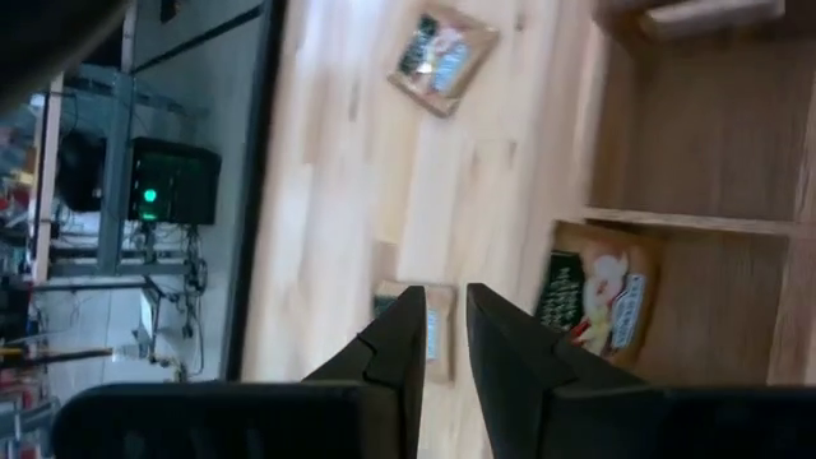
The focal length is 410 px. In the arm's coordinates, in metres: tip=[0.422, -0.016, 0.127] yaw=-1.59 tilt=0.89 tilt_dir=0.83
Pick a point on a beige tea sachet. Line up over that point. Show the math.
Beige tea sachet: pixel (594, 296)
Going straight down, the gripper lands at: (553, 306)
Offset right in the picture ≈ 0.010 m
Offset up in the picture ≈ 0.003 m
Picture right, in the arm's axes = (cos(yaw), sin(yaw)) = (cos(-1.59), sin(-1.59)) = (-0.019, -1.000)
Picture up, in the arm's axes = (-sin(yaw), cos(yaw)) = (1.000, -0.019)
Move = offset right × picture right + offset up × picture up = 0.010 × (-0.019, -1.000) + 0.003 × (1.000, -0.019) = (0.003, -0.010) m
Target = tip + move = (0.422, -0.016) + (0.003, -0.010) = (0.425, -0.026) m
Length of the move = √(0.003² + (-0.010)²) = 0.010 m
Lined up before moving (within 0.02 m)? 0.010 < 0.02, so yes
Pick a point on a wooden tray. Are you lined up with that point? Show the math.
Wooden tray: pixel (714, 166)
Going straight down, the gripper lands at: (553, 306)
Offset right in the picture ≈ 0.050 m
Offset up in the picture ≈ 0.057 m
Picture right, in the arm's axes = (cos(yaw), sin(yaw)) = (cos(-1.59), sin(-1.59)) = (-0.019, -1.000)
Picture up, in the arm's axes = (-sin(yaw), cos(yaw)) = (1.000, -0.019)
Move = offset right × picture right + offset up × picture up = 0.050 × (-0.019, -1.000) + 0.057 × (1.000, -0.019) = (0.056, -0.051) m
Target = tip + move = (0.422, -0.016) + (0.056, -0.051) = (0.478, -0.067) m
Length of the move = √(0.056² + (-0.051)²) = 0.076 m
Lined up (within 0.02 m)? 0.076 ≥ 0.02, so no
